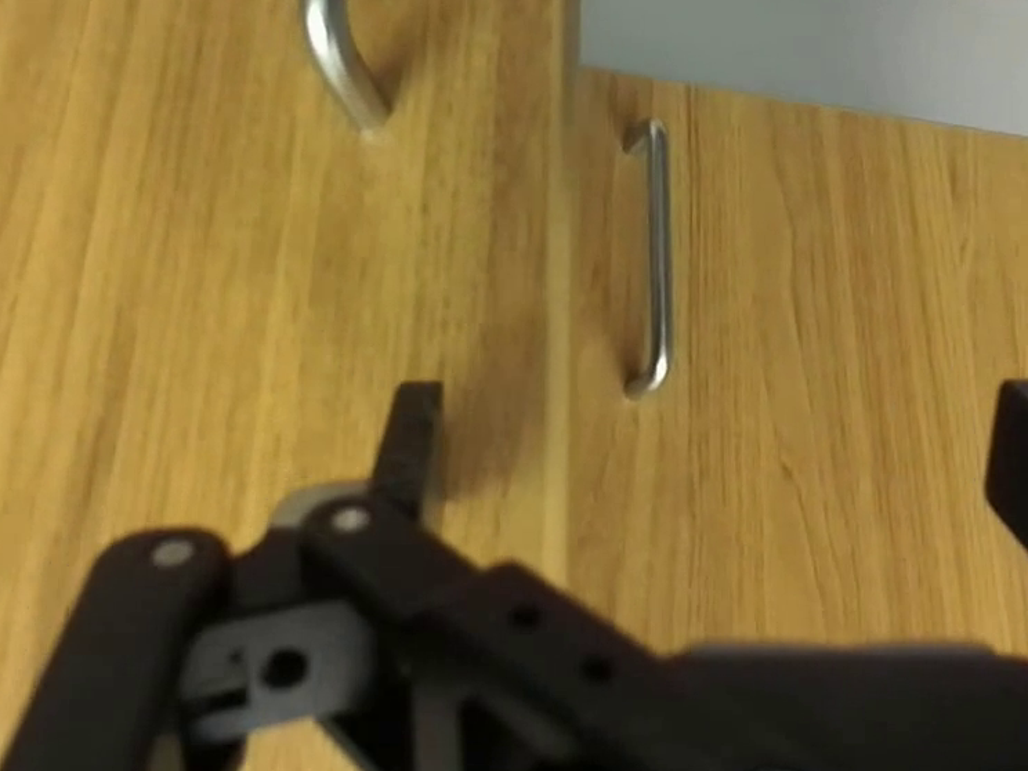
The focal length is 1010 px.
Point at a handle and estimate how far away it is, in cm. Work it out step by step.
Pixel: (643, 136)
Endpoints: (648, 119), (649, 394)
Size in the image = √((649 - 648)² + (394 - 119)²) = 275 px
Real size ≈ 10.7 cm
Depth = focal length · real size / size in the image = 1010 · 10.7 / 275 = 39.3 cm
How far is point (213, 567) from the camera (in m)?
0.107
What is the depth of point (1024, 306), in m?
0.432
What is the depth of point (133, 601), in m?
0.101
